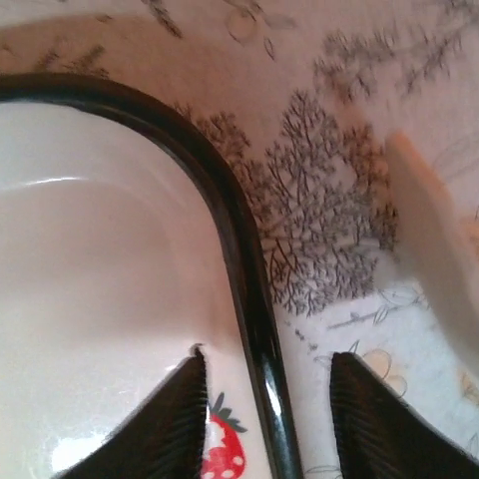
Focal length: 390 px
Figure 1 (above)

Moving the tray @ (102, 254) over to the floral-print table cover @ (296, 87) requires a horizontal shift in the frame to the right.
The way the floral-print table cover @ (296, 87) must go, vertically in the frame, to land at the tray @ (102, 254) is down.
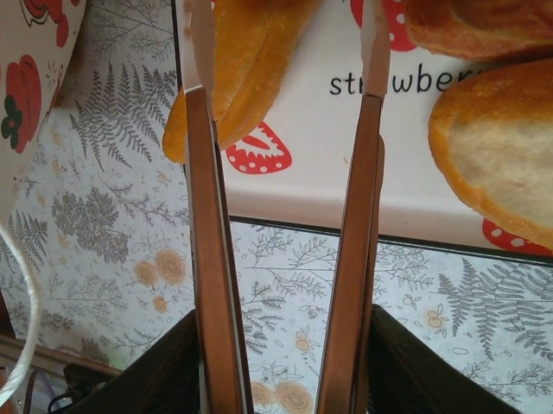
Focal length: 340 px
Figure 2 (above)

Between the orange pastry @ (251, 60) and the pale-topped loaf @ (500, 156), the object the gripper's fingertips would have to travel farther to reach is the orange pastry.
